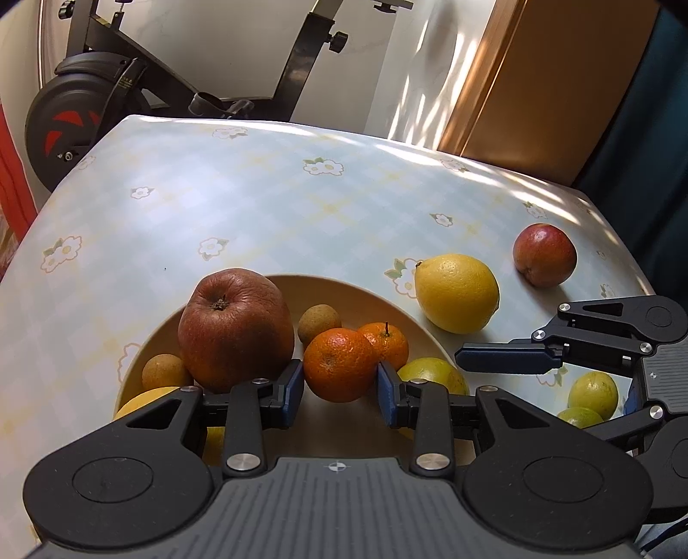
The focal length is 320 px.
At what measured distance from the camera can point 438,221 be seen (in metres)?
0.32

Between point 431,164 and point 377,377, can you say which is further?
point 431,164

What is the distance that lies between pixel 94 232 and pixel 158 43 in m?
0.89

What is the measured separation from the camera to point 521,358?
14.6 cm

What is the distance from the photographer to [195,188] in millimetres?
275

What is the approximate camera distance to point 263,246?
247mm

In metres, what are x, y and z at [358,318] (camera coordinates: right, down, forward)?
(0.013, 0.017, 0.204)

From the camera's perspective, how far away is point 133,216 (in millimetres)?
240

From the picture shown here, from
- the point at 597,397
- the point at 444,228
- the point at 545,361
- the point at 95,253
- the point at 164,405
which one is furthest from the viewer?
the point at 444,228

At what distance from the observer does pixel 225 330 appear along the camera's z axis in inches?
5.23

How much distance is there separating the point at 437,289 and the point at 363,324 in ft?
0.18

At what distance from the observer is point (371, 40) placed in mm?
767

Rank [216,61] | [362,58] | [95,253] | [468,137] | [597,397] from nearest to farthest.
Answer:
[597,397]
[95,253]
[468,137]
[216,61]
[362,58]

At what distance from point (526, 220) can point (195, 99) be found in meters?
0.58

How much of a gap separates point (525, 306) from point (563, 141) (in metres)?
0.43

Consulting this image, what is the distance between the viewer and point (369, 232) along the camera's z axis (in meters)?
0.28

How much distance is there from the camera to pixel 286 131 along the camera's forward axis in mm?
375

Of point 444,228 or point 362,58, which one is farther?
point 362,58

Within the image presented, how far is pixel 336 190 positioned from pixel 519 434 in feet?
0.94

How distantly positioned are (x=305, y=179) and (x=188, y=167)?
126 mm

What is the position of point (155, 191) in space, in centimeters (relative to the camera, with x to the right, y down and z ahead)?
(-17.7, -9.7, 26.4)

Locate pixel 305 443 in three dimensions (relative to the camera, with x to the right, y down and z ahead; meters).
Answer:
(-0.018, 0.083, 0.162)

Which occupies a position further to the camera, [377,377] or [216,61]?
[216,61]
